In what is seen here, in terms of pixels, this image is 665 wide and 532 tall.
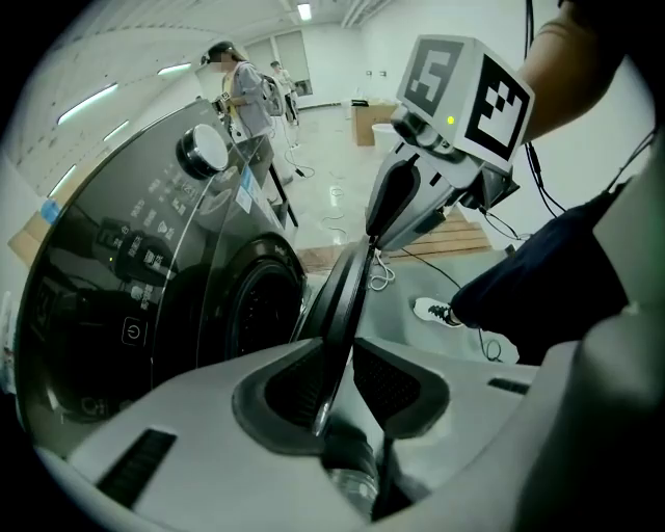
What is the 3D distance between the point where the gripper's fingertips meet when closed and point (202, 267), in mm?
151

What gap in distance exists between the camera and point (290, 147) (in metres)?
2.333

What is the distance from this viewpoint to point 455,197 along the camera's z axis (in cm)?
10.6

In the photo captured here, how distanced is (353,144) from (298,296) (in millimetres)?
2672

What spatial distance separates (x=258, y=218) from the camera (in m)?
0.258

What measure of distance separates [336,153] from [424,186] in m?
2.550

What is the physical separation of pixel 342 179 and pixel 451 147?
191.5 centimetres

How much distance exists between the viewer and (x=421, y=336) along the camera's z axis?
0.686 m

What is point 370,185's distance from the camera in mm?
1645

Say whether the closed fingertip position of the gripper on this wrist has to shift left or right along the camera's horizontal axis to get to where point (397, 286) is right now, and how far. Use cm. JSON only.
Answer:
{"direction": "right", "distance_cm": 33.8}

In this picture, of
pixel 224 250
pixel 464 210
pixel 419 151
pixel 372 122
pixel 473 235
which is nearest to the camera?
pixel 419 151

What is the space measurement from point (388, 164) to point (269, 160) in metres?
0.915

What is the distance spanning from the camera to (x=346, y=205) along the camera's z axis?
5.018 feet

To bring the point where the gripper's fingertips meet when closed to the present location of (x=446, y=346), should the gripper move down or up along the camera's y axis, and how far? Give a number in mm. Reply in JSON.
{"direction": "down", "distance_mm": 365}

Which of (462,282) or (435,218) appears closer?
(435,218)

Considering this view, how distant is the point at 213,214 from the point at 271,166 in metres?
0.974

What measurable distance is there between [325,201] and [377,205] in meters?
1.551

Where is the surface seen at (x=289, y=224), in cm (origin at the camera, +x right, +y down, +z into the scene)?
(-42.1, -36.1, 141.0)

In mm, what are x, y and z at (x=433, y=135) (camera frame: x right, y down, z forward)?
(76, -98, 88)

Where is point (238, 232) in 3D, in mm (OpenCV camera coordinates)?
(-136, -44, 200)

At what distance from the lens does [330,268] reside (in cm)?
92.4

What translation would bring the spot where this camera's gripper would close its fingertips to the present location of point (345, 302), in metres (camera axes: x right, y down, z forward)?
(0.000, -0.023, 0.008)

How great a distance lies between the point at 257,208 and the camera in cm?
25.7

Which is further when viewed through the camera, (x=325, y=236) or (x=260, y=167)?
(x=325, y=236)

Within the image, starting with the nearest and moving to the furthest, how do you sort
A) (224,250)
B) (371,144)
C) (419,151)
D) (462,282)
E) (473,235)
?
(419,151) → (224,250) → (462,282) → (473,235) → (371,144)

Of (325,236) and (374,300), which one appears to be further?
(325,236)

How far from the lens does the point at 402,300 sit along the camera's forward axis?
784 millimetres
